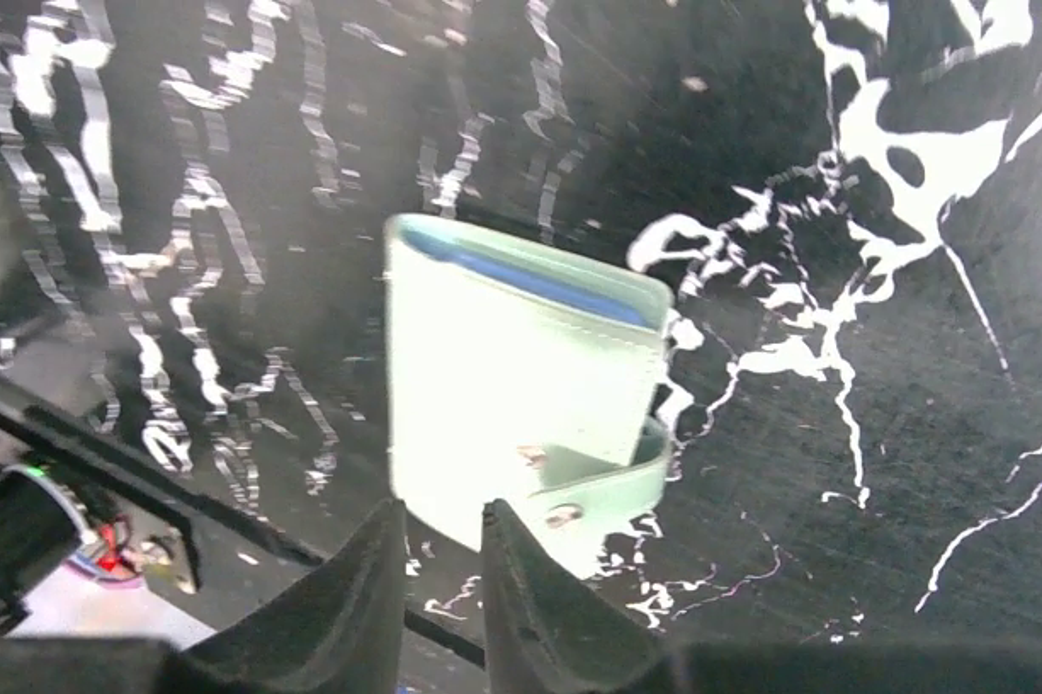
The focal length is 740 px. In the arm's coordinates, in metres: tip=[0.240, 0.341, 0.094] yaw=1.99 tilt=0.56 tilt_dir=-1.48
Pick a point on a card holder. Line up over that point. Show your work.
Card holder: pixel (512, 400)
Going straight down, the gripper lands at: (568, 347)
Offset right in the picture ≈ -0.015 m
Offset up in the picture ≈ -0.023 m
Picture right, in the arm's axes = (cos(yaw), sin(yaw)) = (cos(1.99), sin(1.99)) = (-0.407, 0.913)
Picture up, in the arm's axes = (-sin(yaw), cos(yaw)) = (-0.913, -0.407)
Move = offset right · picture right + offset up · picture up = -0.015 · (-0.407, 0.913) + (-0.023) · (-0.913, -0.407) = (0.027, -0.004) m
New position = tip + move = (0.240, 0.341) + (0.027, -0.004) = (0.267, 0.337) m
Distance to move = √(0.027² + (-0.004)²) = 0.027 m
Lined up before moving (within 0.02 m)? 0.027 ≥ 0.02, so no
